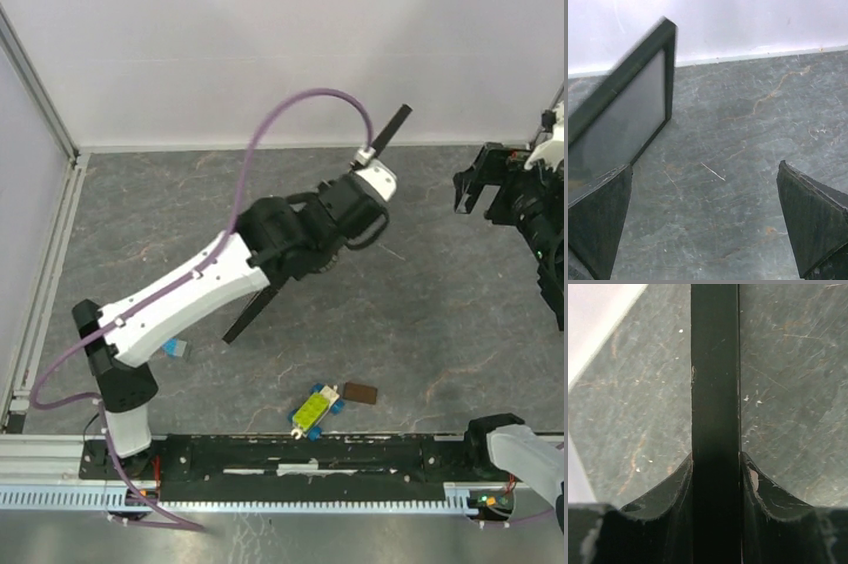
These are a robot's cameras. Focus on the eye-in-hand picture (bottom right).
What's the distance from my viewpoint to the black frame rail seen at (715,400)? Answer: About 0.109 meters
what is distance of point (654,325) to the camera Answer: About 0.554 meters
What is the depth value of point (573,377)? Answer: About 0.723 meters
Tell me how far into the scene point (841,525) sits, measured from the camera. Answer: About 0.031 meters
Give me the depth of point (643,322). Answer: About 0.570 meters
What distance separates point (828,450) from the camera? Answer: About 0.373 meters
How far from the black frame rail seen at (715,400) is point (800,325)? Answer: About 0.345 meters
